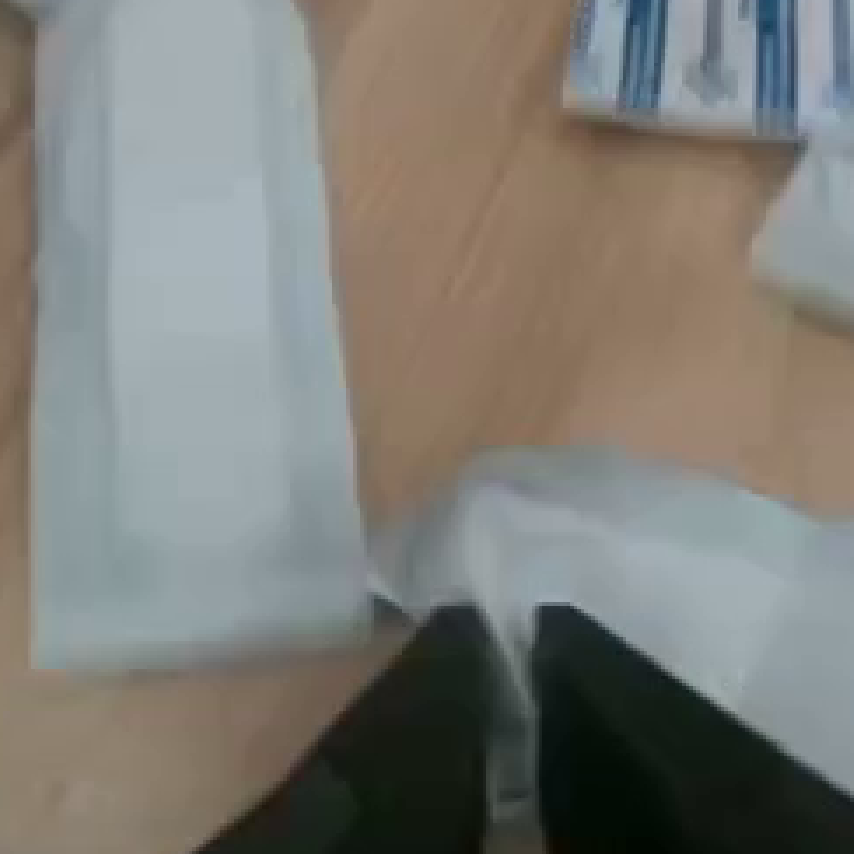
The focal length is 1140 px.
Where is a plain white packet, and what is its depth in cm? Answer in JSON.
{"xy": [197, 516], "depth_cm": 11.6}
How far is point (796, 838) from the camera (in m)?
0.06
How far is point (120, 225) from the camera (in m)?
0.13
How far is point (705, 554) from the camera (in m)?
0.11
